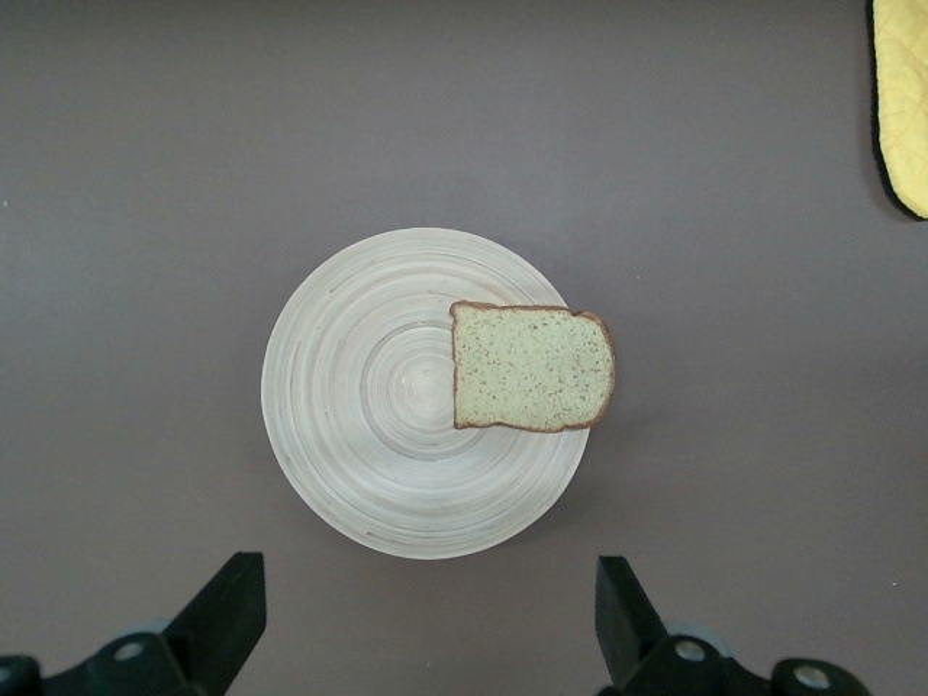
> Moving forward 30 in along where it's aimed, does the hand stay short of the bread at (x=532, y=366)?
No.
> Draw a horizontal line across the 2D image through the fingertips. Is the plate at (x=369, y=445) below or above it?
The plate at (x=369, y=445) appears above the fingertips in the 2D image.
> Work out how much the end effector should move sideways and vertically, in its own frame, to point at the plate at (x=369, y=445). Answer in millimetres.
Shift 85 mm left and 57 mm down.
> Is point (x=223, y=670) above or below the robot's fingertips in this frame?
In the frame, point (x=223, y=670) is below the robot's fingertips.
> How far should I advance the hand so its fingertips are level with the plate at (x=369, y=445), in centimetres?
Roughly 36.5 cm ahead of the tips.
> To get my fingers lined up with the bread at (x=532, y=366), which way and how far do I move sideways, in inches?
2.6 in right, roughly.
